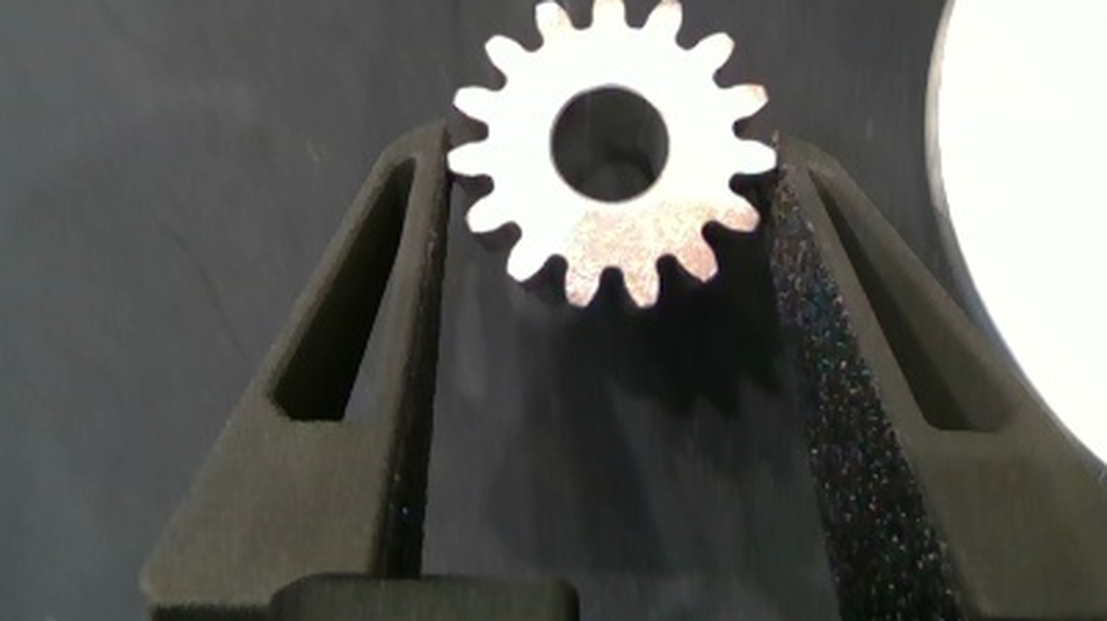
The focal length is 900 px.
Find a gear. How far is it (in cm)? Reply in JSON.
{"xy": [559, 142], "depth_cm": 12.5}
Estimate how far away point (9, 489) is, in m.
0.158
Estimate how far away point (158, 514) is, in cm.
15.5
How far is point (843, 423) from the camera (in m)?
0.089
